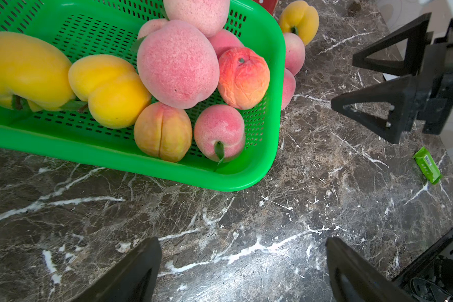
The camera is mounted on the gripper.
Alignment to the orange-red peach at (244, 70), two components please: lateral and vertical. A rough figure will do. Tell me briefly. -> The offset is 0 cm right and 7 cm up.
how far r the fingers from the green basket at (89, 24)
A rough figure will do. Tell me briefly. -> Roughly 38 cm.
What's the camera's distance to the orange-red peach at (244, 70)? A rough figure will do. Tell me briefly. -> The orange-red peach at (244, 70) sits about 21 cm away.
